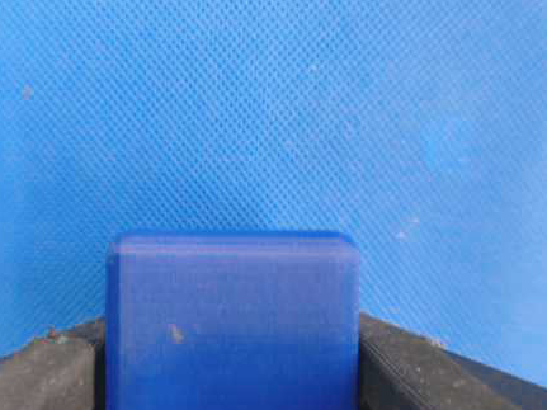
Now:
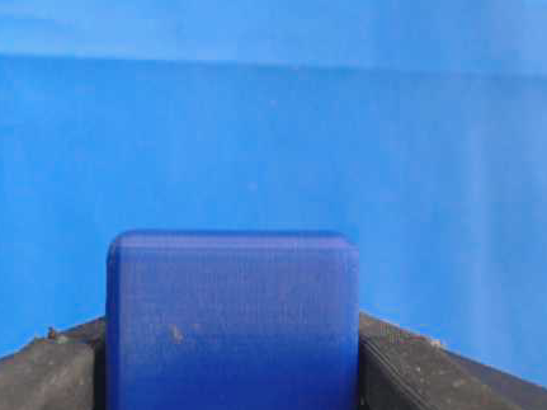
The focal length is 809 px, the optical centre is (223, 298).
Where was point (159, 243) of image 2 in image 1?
moved
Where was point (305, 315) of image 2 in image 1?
moved
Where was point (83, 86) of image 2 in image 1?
out of view
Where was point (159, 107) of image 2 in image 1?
out of view
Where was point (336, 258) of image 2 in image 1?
moved
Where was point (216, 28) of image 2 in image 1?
out of view
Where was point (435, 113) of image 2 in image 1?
out of view
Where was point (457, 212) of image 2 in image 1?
out of view
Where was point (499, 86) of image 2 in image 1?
out of view
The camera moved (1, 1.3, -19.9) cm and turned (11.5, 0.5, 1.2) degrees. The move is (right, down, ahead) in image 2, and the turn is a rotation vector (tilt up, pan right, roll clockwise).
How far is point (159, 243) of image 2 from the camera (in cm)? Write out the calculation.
Same point in image 1: it moved, so can't triangulate
Depth by eye: about 13.5 cm
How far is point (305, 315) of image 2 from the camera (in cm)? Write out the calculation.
Same point in image 1: it moved, so can't triangulate
Depth by eye: about 13.5 cm
